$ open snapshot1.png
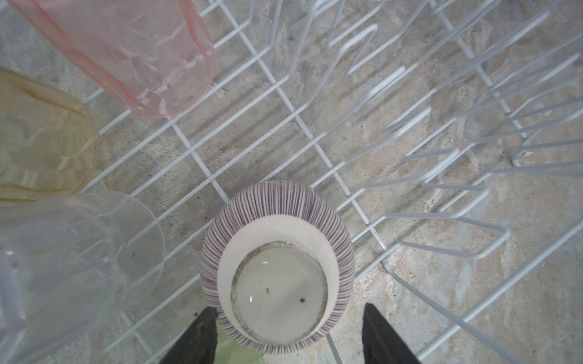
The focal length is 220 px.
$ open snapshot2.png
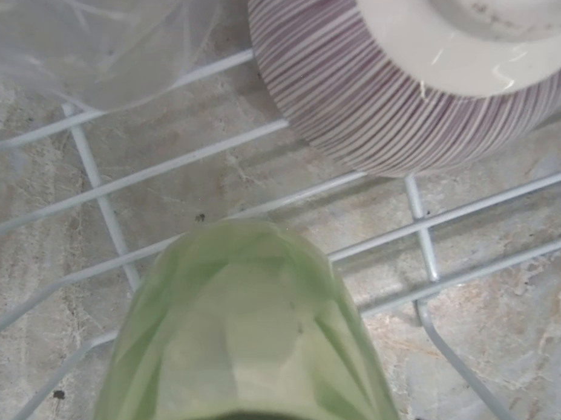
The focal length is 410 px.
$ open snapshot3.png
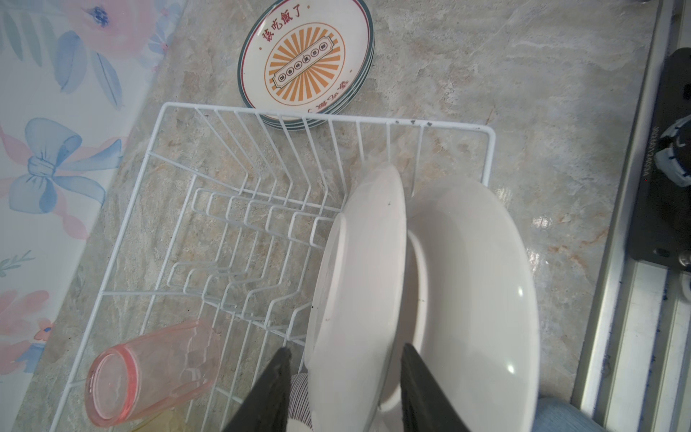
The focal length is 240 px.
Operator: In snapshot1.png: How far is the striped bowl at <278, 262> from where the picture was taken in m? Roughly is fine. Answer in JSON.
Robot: {"answer_m": 0.11}
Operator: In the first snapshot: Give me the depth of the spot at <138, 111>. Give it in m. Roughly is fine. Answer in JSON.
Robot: {"answer_m": 0.17}
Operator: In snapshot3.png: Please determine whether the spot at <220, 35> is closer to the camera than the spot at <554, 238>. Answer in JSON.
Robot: {"answer": false}
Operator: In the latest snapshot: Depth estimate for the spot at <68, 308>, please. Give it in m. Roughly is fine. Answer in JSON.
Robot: {"answer_m": 0.42}
